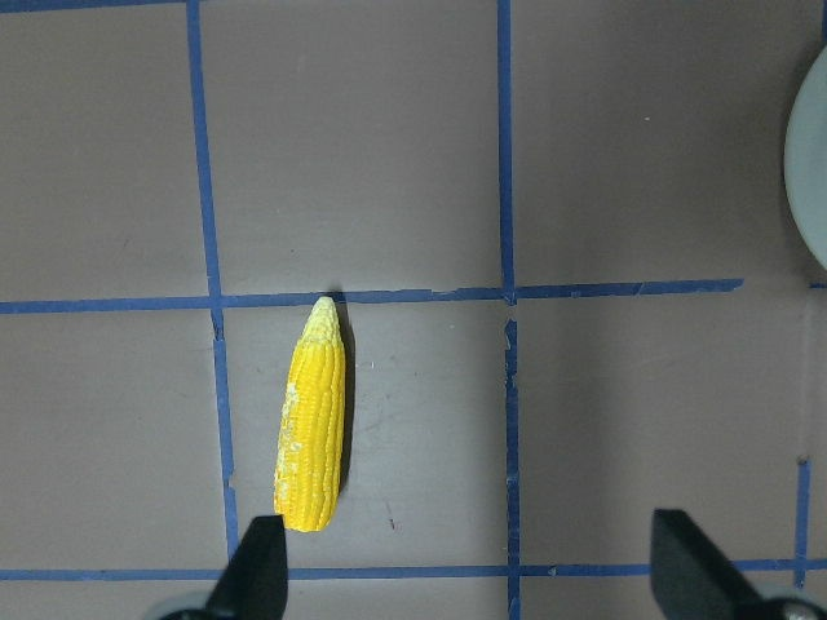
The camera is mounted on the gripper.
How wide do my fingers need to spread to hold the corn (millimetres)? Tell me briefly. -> The real width of the corn is roughly 46 millimeters.
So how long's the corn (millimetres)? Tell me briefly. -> The longest visible dimension of the corn is 181 millimeters.
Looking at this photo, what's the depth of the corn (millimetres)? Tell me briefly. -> In this image, the depth of the corn is roughly 456 millimeters.
